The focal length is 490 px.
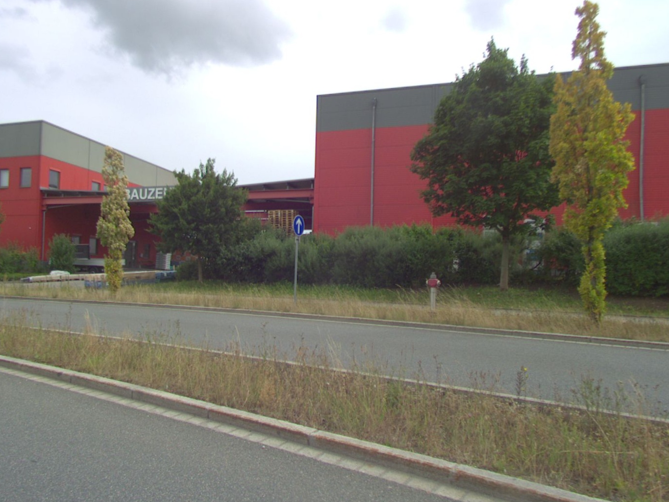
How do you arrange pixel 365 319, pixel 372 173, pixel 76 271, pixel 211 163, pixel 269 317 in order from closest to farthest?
pixel 365 319 < pixel 269 317 < pixel 211 163 < pixel 372 173 < pixel 76 271

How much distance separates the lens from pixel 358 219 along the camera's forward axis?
3007cm

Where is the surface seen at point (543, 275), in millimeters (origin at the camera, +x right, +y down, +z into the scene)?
(8403, 955, 20897)

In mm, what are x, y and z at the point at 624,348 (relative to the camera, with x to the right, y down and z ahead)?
(4646, 1538, 8458)

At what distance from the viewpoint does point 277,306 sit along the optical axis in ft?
44.0

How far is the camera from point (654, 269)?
16118 millimetres

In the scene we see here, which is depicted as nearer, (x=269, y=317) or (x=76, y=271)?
(x=269, y=317)

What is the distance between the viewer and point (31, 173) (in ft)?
117

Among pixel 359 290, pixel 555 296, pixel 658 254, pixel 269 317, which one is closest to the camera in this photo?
pixel 269 317

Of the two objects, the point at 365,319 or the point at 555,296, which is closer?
the point at 365,319

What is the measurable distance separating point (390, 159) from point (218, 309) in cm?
1902

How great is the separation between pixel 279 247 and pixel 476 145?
988 cm

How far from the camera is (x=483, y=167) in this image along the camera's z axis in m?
17.0

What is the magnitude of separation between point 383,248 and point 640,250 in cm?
871

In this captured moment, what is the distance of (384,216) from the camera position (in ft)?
97.6

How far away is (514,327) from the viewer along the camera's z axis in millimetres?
10106

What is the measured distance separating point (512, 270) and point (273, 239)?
11648 mm

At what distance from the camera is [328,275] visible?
2241 centimetres

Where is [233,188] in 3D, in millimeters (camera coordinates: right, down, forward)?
(-5483, -3291, 25926)

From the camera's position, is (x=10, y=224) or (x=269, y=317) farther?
(x=10, y=224)

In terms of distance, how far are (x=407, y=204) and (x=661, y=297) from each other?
49.1 ft

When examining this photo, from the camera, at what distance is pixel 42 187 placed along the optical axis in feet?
117

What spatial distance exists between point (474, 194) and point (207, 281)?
14.9m
